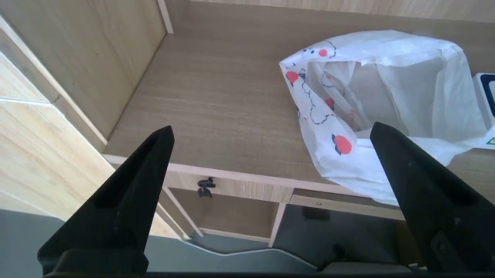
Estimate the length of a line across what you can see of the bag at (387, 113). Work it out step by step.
True span ≈ 27.2 cm
Endpoints: (304, 140), (472, 87)
Apparent span = sqrt((472 - 304)^2 + (140 - 87)^2) = 176 px
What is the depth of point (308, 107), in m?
0.364
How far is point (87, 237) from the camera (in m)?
0.072
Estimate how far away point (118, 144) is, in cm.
41.7
